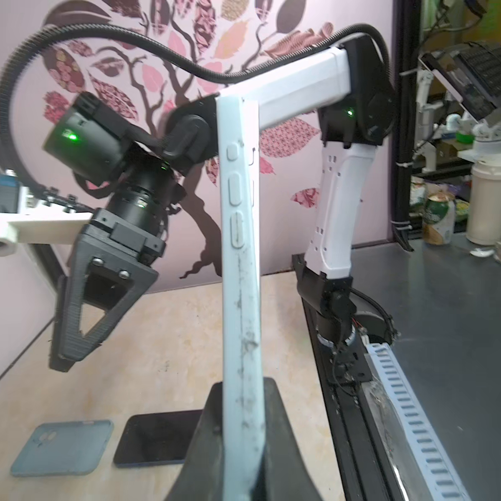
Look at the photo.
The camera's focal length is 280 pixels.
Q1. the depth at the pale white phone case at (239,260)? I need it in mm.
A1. 77 millimetres

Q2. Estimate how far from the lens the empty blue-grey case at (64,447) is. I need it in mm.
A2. 463 millimetres

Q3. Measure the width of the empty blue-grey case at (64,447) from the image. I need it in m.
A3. 0.086 metres

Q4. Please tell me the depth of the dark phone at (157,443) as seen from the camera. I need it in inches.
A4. 16.9 inches

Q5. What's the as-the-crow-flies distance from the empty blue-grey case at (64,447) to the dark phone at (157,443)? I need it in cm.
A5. 17.0 centimetres

